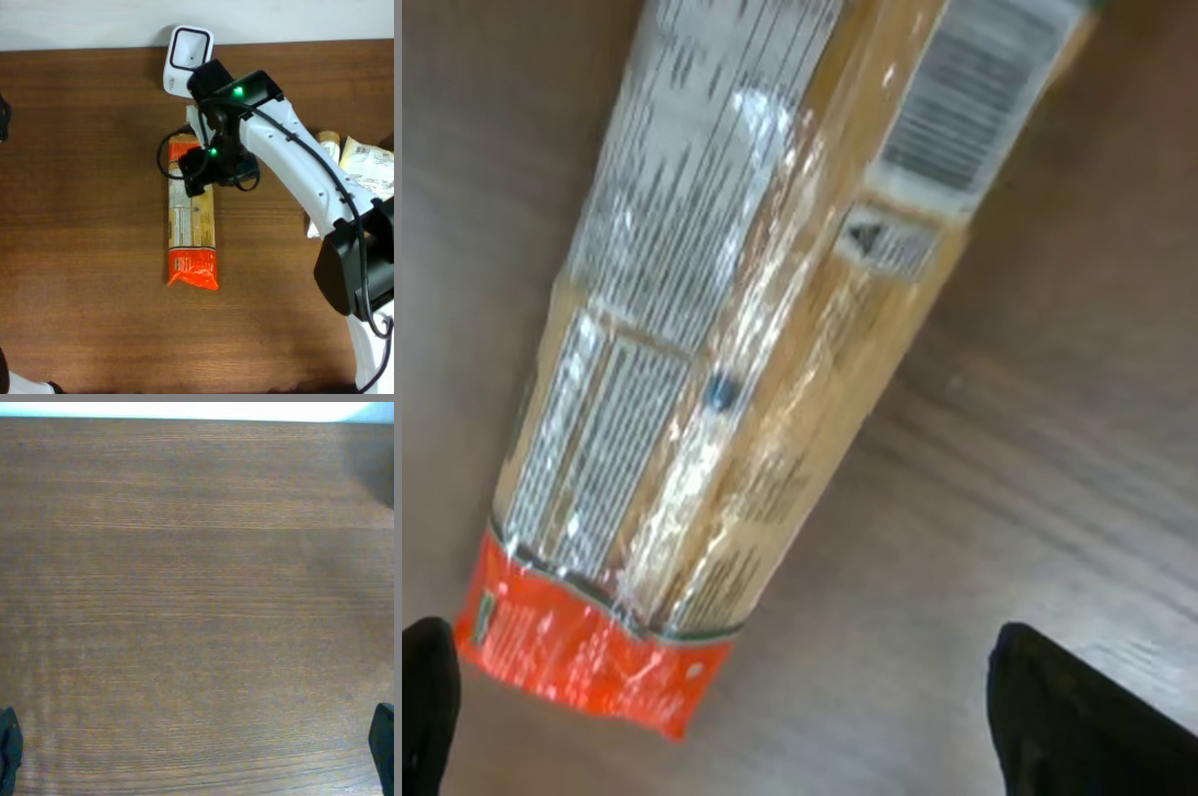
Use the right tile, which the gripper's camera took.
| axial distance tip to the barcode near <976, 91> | 9 cm. |
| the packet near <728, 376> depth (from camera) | 17 cm. |
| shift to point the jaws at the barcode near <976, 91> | Right 5 cm, up 7 cm. |
